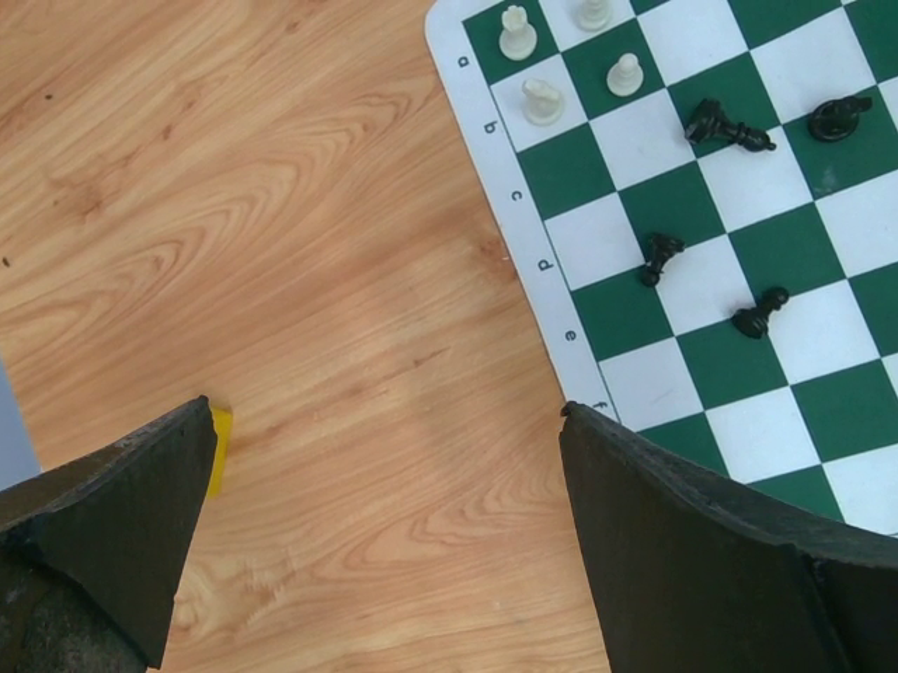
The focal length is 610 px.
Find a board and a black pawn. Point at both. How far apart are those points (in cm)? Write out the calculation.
Board: pixel (825, 410), depth ~ 26.4 cm
Black pawn: pixel (751, 318), depth ~ 26.6 cm
Gap across the image ~ 5.1 cm
Depth gap = 26.6 - 26.4 = 0.2 cm
Total distance = sqrt(gap across the image**2 + depth gap**2) = sqrt(5.1**2 + 0.2**2) = 5.1 cm
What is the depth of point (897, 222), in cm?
25.5
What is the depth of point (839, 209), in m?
0.261
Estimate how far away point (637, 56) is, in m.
0.283
